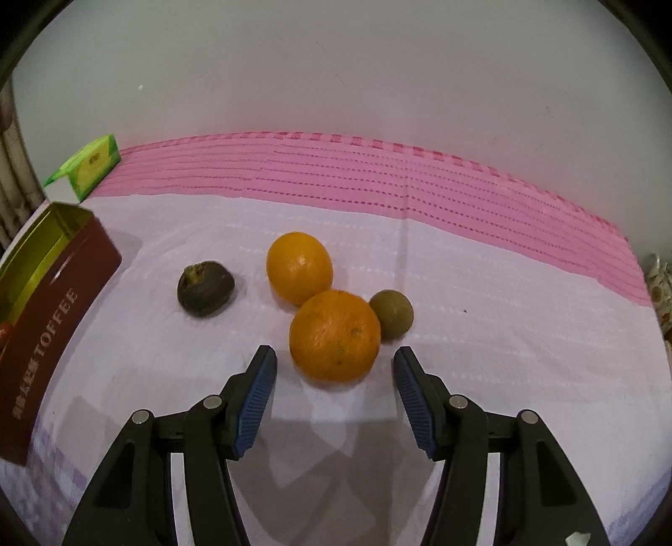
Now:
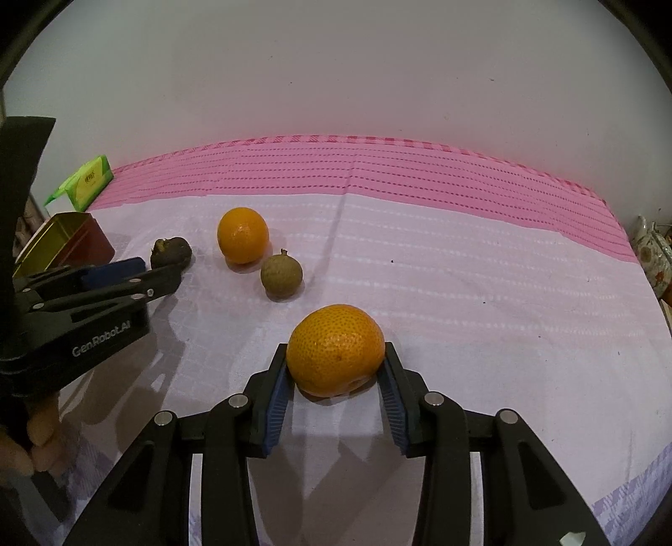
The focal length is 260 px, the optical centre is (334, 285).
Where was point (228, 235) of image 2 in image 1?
[283, 269]
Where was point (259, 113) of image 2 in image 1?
[297, 104]
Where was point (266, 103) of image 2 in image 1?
[306, 94]
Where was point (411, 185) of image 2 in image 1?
[467, 215]
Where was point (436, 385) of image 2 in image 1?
hidden
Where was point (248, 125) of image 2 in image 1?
[281, 116]
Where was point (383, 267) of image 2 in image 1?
[453, 318]
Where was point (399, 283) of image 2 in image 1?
[469, 337]
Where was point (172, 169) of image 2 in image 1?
[192, 158]
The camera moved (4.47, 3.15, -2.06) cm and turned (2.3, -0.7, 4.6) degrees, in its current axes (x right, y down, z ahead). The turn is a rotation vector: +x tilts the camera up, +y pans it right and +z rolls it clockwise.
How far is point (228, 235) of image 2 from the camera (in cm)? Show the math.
Match in image 1: (283, 269)
Lens distortion: too large to triangulate
Depth ≈ 15.3 cm
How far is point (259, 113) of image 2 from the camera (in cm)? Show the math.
Match in image 1: (297, 104)
Lens distortion: too large to triangulate
Depth ≈ 30.1 cm
